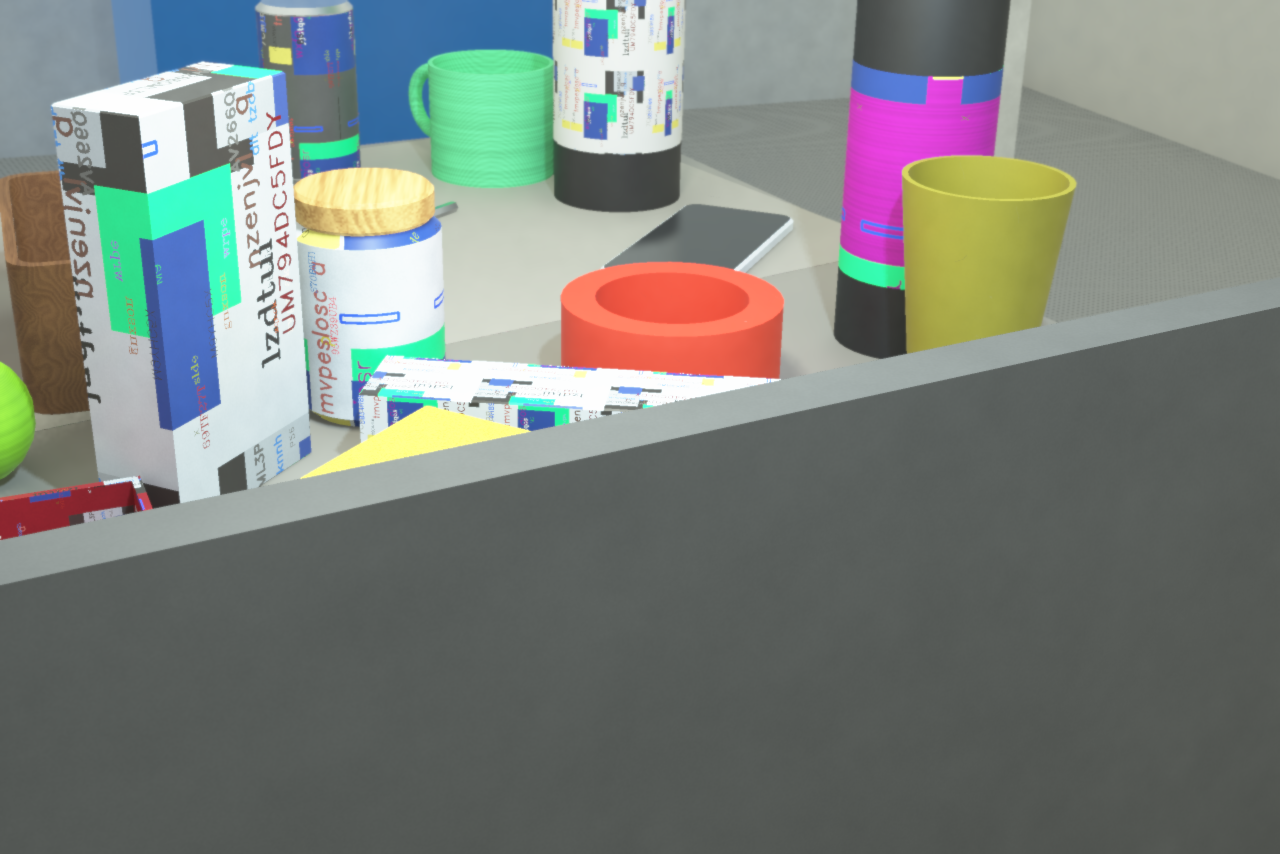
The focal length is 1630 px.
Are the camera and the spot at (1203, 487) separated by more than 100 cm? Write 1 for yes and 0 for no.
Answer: 0
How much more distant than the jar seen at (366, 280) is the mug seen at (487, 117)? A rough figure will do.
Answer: about 39 cm
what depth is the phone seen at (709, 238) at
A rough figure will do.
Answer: about 102 cm
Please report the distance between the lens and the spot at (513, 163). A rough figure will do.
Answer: about 114 cm
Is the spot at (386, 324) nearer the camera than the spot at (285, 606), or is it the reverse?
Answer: the spot at (285, 606)
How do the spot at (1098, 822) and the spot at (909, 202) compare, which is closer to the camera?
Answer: the spot at (1098, 822)
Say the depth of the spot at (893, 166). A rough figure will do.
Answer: about 82 cm
